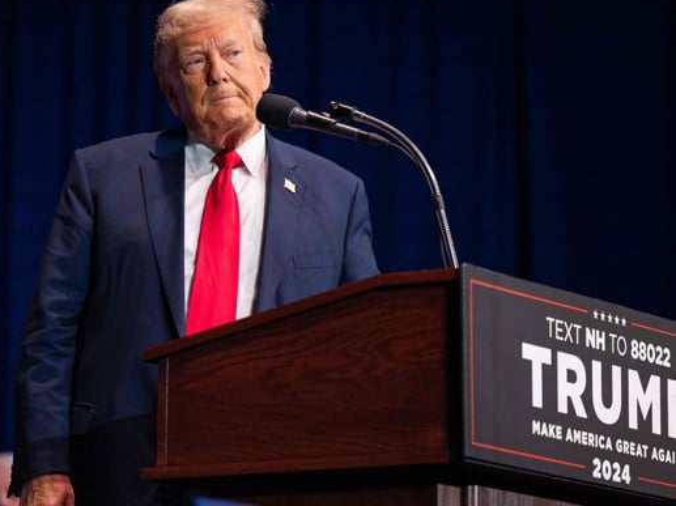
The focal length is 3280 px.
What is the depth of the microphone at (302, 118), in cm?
435.5
